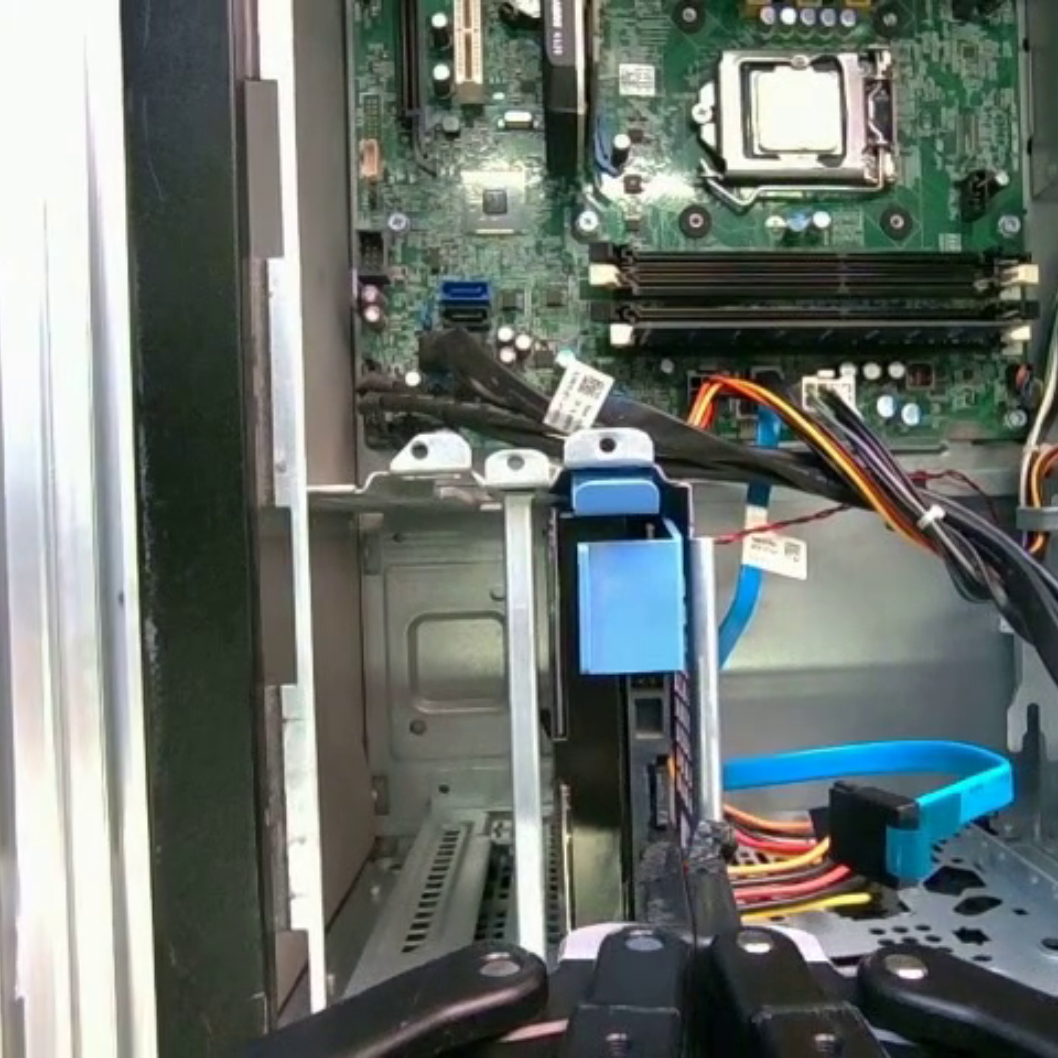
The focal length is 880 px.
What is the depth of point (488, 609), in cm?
32.2
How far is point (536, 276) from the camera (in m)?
0.307
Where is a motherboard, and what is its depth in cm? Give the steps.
Position in the image: (662, 192)
Opposite edges: (355, 224), (1023, 224)
Apparent size = 1023 - 355 = 668 px
Physical size ≈ 24.2 cm
Distance = focal length × physical size / apparent size = 880 × 24.2 / 668 = 31.9 cm
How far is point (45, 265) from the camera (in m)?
0.312
